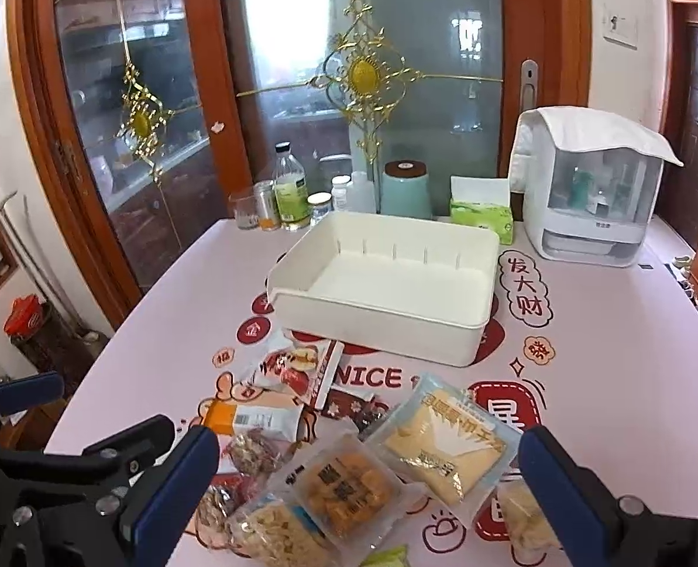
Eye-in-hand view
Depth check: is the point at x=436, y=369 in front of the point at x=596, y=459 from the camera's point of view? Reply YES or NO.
NO.

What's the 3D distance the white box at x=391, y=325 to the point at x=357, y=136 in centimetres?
Around 50.1 cm.

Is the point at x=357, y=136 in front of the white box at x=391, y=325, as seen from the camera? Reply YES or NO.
NO.

